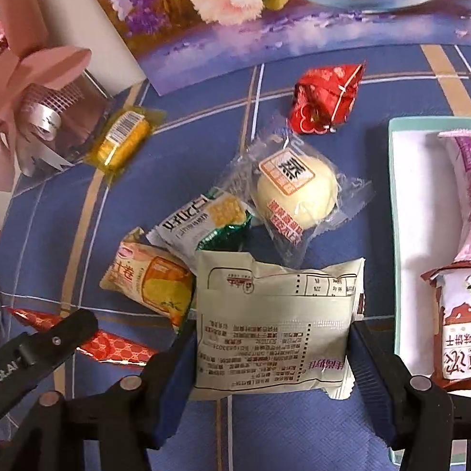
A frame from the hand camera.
Test: the pale cream printed snack packet width greater than 3.9 centimeters? Answer yes or no.
Answer: yes
Camera-to-white tray range in centimeters? Number only.
Answer: 19.2
How far into the scene is the pale cream printed snack packet, counting from the camera in centimeters? Number only.
Answer: 10.1
